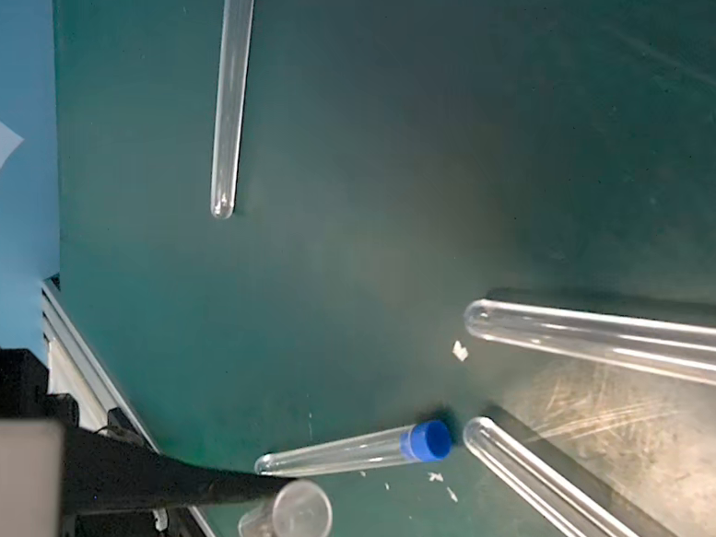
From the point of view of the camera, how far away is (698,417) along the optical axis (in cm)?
19.8

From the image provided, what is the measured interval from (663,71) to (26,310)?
27.46 inches

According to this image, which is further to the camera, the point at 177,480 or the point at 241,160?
the point at 241,160

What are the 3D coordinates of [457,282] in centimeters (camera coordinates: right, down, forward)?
(3.9, 0.5, 25.6)

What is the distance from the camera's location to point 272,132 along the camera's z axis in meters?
0.329

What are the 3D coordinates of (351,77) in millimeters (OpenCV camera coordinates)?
(-4, -80, 281)

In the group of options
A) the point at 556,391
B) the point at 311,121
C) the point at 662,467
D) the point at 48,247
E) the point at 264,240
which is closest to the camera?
the point at 662,467

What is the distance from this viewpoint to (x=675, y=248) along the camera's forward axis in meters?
0.196

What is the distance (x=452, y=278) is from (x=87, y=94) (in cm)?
39.7

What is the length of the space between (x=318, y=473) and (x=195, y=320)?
0.144 meters

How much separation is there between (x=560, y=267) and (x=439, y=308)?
58 millimetres

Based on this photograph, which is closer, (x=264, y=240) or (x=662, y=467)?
(x=662, y=467)

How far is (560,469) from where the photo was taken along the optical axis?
235mm

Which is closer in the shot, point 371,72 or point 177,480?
point 177,480

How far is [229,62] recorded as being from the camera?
1.104 ft

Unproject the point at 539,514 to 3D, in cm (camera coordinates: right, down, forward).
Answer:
(6.9, 8.8, 24.5)

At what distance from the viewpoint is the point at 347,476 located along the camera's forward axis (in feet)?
1.081

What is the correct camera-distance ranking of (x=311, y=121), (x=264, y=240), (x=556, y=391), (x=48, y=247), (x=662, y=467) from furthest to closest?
(x=48, y=247) → (x=264, y=240) → (x=311, y=121) → (x=556, y=391) → (x=662, y=467)

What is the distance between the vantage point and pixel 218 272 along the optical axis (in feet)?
1.288

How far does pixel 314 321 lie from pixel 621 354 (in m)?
0.160

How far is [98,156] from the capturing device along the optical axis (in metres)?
0.510

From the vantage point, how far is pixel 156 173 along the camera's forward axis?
436 mm

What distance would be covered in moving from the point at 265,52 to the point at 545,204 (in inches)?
6.83
